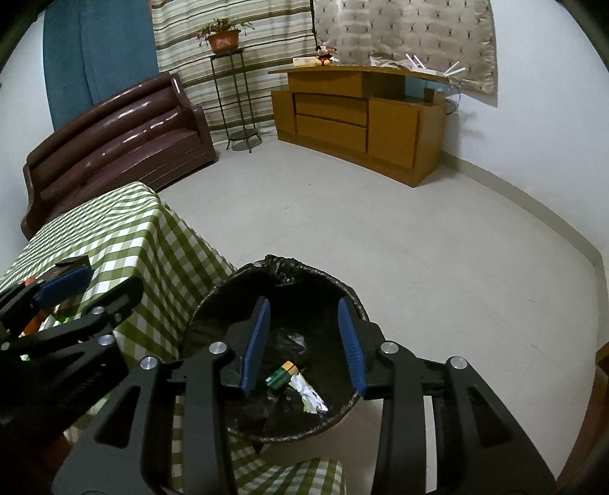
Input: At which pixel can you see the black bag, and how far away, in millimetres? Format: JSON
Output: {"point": [284, 267], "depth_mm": 278}
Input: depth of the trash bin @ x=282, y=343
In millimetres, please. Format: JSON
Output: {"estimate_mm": 303}
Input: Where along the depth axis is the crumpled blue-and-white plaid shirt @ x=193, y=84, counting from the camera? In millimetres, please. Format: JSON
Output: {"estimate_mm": null}
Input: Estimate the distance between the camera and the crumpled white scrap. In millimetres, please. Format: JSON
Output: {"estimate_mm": 223}
